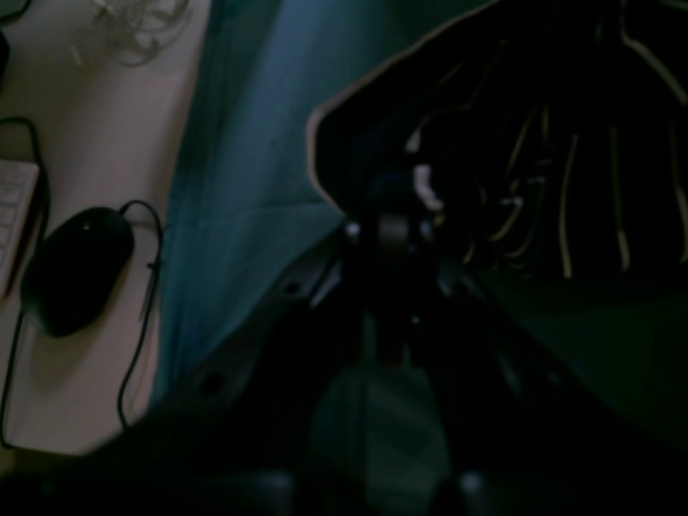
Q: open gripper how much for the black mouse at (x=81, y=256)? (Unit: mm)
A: Approx. 65 mm.
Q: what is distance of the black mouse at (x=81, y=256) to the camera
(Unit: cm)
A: Approx. 29.8 cm.
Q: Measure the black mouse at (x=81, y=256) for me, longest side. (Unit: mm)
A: Approx. 106 mm.
